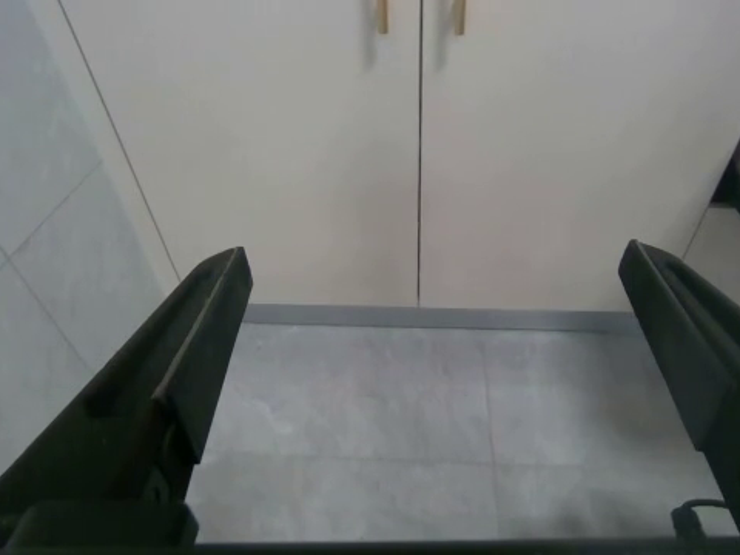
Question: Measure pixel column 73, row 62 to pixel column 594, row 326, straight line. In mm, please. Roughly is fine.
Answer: 930 millimeters

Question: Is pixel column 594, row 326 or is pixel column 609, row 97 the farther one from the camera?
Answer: pixel column 594, row 326

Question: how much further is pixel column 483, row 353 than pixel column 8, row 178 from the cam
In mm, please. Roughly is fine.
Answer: 383 millimeters

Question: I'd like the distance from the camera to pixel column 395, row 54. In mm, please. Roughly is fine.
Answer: 573 millimeters

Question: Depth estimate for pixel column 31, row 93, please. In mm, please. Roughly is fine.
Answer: 583 millimeters

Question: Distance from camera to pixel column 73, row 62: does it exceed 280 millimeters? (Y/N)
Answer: Y

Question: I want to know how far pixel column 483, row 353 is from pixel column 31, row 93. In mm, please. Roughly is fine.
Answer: 781 millimeters

